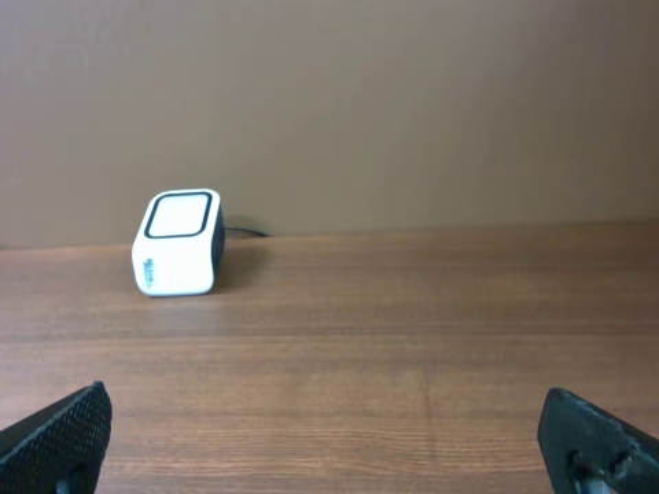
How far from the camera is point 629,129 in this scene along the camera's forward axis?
1.913 feet

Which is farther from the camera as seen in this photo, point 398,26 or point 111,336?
point 398,26

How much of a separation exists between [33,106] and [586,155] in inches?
28.96

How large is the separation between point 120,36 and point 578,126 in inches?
23.30

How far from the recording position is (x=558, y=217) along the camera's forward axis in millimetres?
638

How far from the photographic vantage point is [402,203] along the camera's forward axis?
0.63 m

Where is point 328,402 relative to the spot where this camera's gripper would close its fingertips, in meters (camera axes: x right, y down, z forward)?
(0.000, 0.088, 0.255)

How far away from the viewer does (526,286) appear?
1.608ft

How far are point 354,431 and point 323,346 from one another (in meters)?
0.10

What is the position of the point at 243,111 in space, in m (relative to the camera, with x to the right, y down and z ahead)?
(-0.111, -0.175, 0.575)

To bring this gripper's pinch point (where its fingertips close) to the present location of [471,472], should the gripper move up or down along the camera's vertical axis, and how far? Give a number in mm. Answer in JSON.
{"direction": "down", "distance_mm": 112}

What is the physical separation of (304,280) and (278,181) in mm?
164

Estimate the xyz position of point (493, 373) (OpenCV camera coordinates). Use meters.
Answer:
(0.136, 0.105, 0.369)

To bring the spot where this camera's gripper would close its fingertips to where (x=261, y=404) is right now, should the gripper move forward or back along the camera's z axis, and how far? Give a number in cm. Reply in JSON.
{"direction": "forward", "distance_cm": 25.7}

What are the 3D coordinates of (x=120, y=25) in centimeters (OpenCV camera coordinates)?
(-25.3, -26.7, 53.0)

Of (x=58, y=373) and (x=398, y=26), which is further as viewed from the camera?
(x=398, y=26)

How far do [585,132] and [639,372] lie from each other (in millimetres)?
347

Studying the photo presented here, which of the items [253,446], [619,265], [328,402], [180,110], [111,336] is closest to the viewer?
[253,446]

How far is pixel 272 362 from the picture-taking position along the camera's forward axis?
1.301 feet

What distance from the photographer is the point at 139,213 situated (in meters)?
0.64

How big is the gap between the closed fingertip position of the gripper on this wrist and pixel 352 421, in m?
0.25

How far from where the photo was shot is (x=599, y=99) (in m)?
0.57

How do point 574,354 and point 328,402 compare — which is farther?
point 574,354

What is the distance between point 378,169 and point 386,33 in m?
0.17

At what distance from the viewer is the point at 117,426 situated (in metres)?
0.34

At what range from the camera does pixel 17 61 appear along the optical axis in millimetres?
548

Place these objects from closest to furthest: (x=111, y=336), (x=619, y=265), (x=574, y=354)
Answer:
(x=574, y=354) → (x=111, y=336) → (x=619, y=265)
